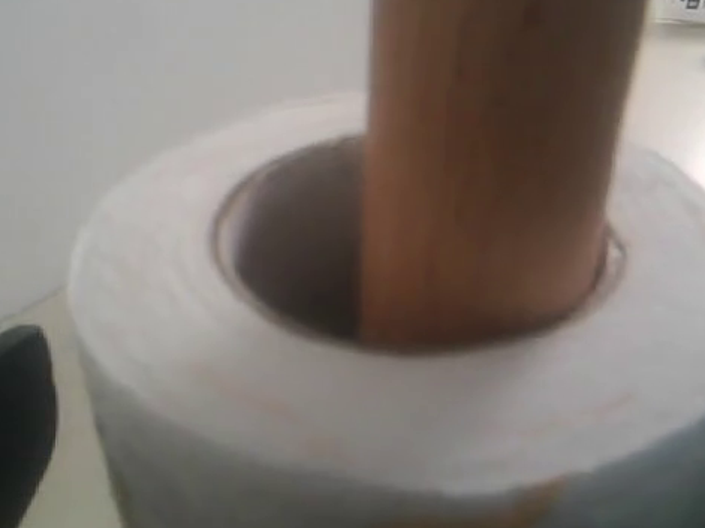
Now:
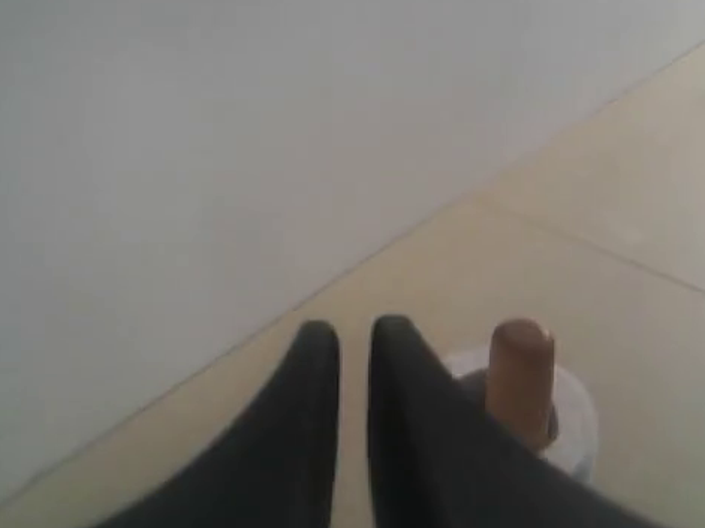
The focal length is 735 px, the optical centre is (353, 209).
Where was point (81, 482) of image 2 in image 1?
out of view
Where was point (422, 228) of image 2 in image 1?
hidden
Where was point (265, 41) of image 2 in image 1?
out of view
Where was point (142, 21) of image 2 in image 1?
out of view
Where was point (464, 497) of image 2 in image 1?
on the gripper
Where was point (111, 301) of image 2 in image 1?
out of view
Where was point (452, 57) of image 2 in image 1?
out of view
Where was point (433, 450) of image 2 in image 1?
on the gripper
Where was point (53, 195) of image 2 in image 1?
out of view
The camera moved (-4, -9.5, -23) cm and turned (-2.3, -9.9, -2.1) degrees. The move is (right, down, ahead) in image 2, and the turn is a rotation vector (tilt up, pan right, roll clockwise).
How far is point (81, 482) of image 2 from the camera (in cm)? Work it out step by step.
Match in image 1: out of view, so can't triangulate
Estimated depth ≈ 61.7 cm
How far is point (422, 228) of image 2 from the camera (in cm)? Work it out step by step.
Match in image 1: hidden, so can't triangulate
Estimated depth ≈ 90.1 cm
